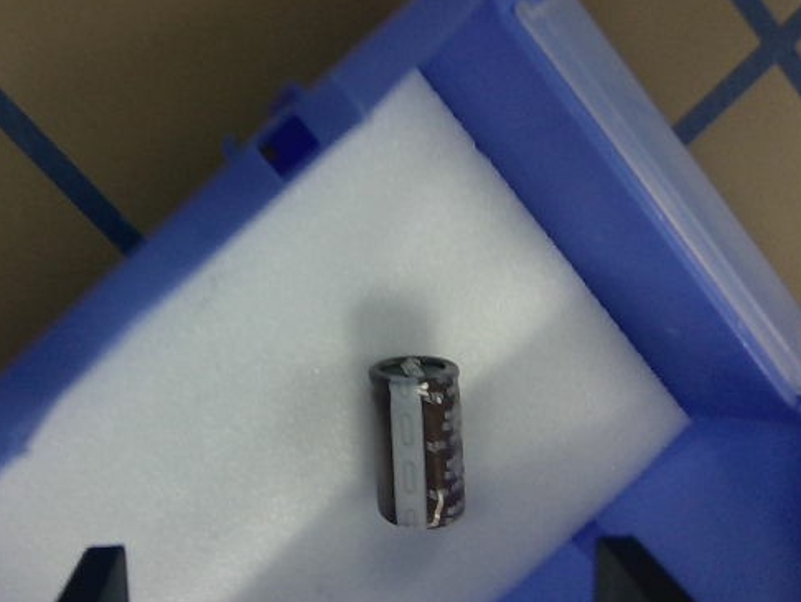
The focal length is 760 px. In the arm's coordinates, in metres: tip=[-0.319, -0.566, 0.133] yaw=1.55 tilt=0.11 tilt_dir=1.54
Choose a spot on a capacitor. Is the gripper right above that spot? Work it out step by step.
Capacitor: pixel (414, 388)
Spot straight below the gripper: (295, 400)
Gap right in the picture ≈ 0.041 m
Gap up in the picture ≈ 0.008 m
Picture right, in the arm's axes = (cos(yaw), sin(yaw)) = (cos(1.55), sin(1.55)) = (0.021, 1.000)
Picture up, in the arm's axes = (-sin(yaw), cos(yaw)) = (-1.000, 0.021)
Move = gap right × picture right + gap up × picture up = 0.041 × (0.021, 1.000) + 0.008 × (-1.000, 0.021) = (-0.007, 0.041) m
Goal = tip + move = (-0.319, -0.566) + (-0.007, 0.041) = (-0.326, -0.525) m
Length of the move = √((-0.007)² + 0.041²) = 0.042 m
Lined up (within 0.02 m)? 0.042 ≥ 0.02, so no
